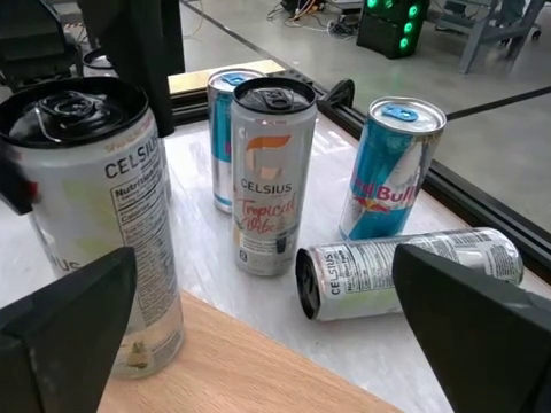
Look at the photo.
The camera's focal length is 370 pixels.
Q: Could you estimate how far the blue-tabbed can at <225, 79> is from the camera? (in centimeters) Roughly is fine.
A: 32 centimeters
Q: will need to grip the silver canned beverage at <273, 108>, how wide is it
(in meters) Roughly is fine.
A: 0.05 meters
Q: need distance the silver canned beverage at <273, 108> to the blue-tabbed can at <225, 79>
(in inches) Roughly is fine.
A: 4 inches
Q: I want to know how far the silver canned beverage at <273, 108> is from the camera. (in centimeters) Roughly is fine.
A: 23 centimeters
